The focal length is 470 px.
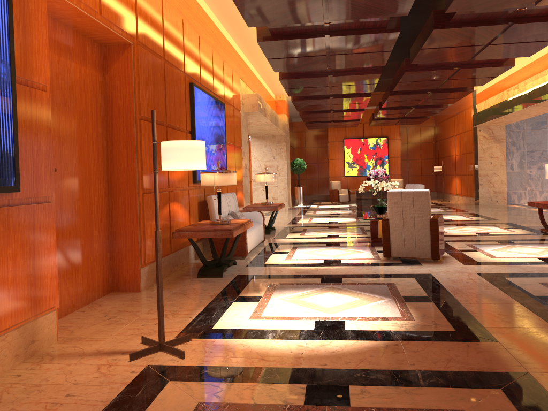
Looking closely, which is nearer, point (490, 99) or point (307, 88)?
point (307, 88)

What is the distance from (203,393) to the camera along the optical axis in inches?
102

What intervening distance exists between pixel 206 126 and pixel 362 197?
23.1 feet

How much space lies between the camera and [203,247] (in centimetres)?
748

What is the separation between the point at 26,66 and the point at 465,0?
16.6ft

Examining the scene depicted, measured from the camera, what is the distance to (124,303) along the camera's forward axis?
461 centimetres

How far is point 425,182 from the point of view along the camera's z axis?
76.3ft

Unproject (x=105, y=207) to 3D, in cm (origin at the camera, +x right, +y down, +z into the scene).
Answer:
(-178, 22, 502)

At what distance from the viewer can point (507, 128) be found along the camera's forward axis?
16328mm

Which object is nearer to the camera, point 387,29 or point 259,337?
point 259,337

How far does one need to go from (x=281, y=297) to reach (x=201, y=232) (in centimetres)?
135

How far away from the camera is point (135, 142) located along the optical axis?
505cm

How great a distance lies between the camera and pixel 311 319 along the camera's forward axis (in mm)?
3894

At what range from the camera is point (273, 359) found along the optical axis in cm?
306

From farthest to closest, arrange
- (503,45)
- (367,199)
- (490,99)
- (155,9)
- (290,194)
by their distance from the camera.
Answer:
(290,194) → (490,99) → (367,199) → (503,45) → (155,9)

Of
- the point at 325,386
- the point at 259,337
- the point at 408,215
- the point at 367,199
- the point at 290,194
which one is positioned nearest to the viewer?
the point at 325,386

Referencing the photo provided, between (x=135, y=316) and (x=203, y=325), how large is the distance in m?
0.71

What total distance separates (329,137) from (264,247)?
14247 mm

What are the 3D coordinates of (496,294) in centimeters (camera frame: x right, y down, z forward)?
(211, 102, 448)

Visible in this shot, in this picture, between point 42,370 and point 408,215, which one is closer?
point 42,370

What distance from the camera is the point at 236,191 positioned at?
987cm

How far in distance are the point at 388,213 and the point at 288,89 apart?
19.0ft

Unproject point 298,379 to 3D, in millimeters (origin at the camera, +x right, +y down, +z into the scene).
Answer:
(141, 1115, 2744)
